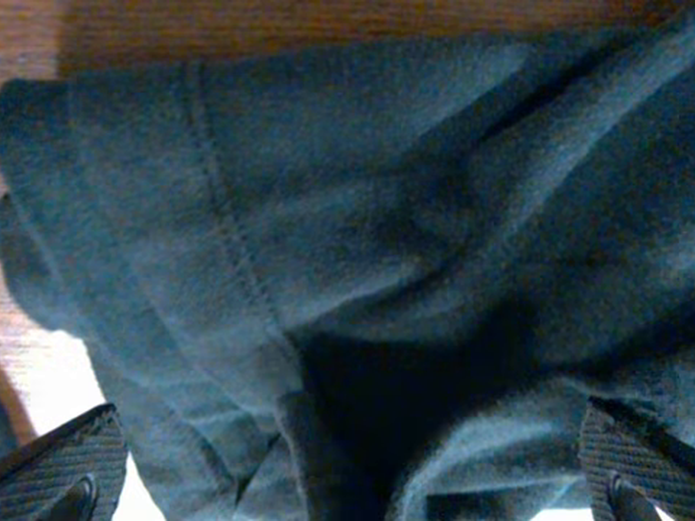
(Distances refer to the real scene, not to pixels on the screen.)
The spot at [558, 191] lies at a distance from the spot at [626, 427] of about 4.7 centimetres.
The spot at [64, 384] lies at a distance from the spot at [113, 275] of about 7.4 centimetres.
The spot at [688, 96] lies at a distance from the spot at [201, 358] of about 11.8 centimetres.
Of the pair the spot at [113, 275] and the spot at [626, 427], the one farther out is the spot at [113, 275].
